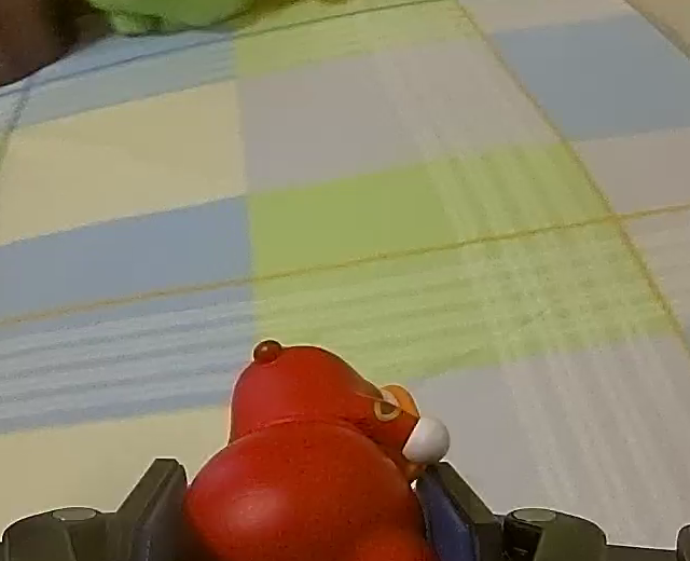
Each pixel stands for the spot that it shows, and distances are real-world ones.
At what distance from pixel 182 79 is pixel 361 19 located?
0.462ft

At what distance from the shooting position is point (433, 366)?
0.32 meters

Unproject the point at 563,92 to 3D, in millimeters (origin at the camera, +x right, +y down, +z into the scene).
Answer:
(132, -113, 466)

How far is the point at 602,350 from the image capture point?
31.5 centimetres

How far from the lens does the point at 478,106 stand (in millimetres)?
466

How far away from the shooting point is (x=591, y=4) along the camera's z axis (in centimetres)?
55.2

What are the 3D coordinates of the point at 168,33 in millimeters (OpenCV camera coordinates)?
(-142, -201, 626)

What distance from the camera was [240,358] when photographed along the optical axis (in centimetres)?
34.2

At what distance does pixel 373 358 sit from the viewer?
33.1cm

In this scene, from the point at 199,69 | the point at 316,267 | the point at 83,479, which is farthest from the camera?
the point at 199,69

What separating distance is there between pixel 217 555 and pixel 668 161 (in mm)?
360

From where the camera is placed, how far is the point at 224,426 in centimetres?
31.5

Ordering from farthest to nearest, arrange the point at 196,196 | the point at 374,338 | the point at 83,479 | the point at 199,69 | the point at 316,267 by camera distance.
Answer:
1. the point at 199,69
2. the point at 196,196
3. the point at 316,267
4. the point at 374,338
5. the point at 83,479

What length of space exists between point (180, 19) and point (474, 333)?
39.5 cm

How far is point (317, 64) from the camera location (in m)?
0.54

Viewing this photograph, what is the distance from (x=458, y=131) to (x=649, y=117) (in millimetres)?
112

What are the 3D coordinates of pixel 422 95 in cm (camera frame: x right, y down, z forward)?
(4.8, -11.3, 48.5)

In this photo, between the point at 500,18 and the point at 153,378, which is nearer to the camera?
the point at 153,378

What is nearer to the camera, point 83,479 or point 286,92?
point 83,479

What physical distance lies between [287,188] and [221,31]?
23.5 cm

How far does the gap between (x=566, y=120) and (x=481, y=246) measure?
0.393ft

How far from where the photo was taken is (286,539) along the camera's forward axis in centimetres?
11.2
